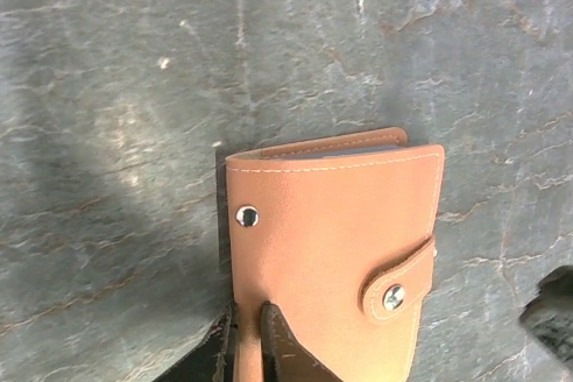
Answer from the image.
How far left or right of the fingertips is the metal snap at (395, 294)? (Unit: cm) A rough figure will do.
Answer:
5 centimeters right
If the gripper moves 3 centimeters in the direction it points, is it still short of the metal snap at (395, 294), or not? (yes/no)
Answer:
No
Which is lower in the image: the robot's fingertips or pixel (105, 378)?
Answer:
Pixel (105, 378)
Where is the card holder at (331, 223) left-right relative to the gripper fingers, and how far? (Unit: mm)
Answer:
25 millimeters right
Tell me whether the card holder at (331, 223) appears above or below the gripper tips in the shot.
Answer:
Above
